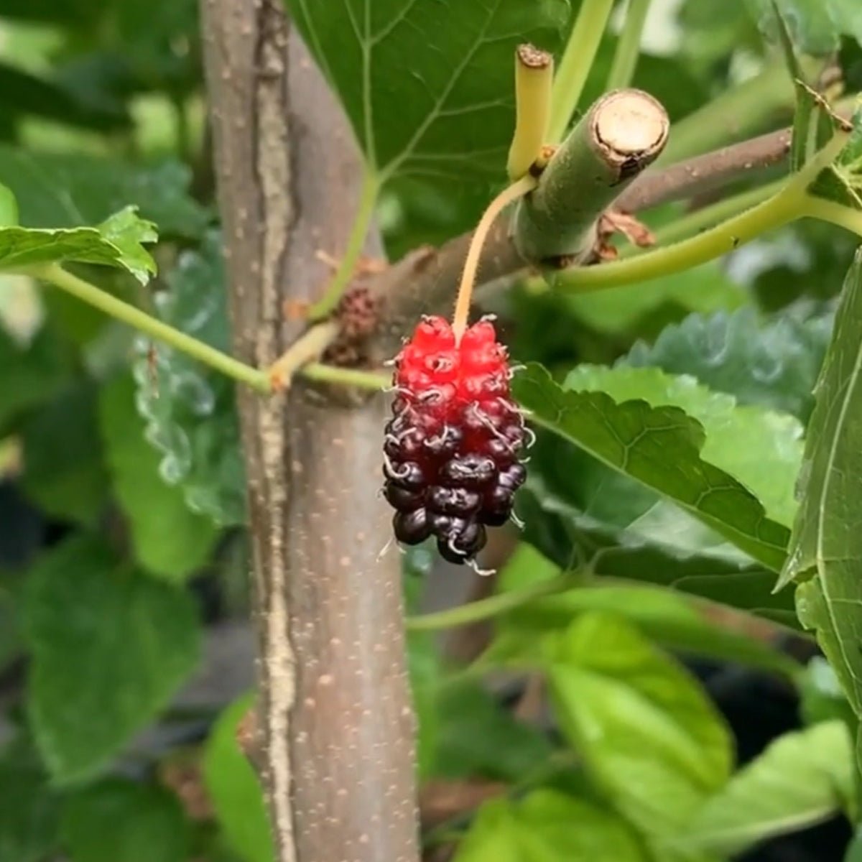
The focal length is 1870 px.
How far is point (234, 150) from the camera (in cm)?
25.6
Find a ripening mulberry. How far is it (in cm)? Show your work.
Pixel: (452, 439)
Edges: (447, 322), (449, 560)
Size in the image = sqrt((449 - 447)^2 + (560 - 322)^2) = 238 px
Actual size: about 2.3 cm
Distance from the camera = focal length * actual size / size in the image = 1870 * 2.3 / 238 = 18.1 cm
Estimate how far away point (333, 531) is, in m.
0.246
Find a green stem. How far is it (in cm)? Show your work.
Pixel: (721, 232)
Edges: (556, 286), (848, 136)
Size in the image = sqrt((848 - 556)^2 + (286 - 136)^2) = 328 px
Actual size: about 3.5 cm
Distance from the camera = focal length * actual size / size in the image = 1870 * 3.5 / 328 = 20.0 cm
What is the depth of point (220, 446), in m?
0.297
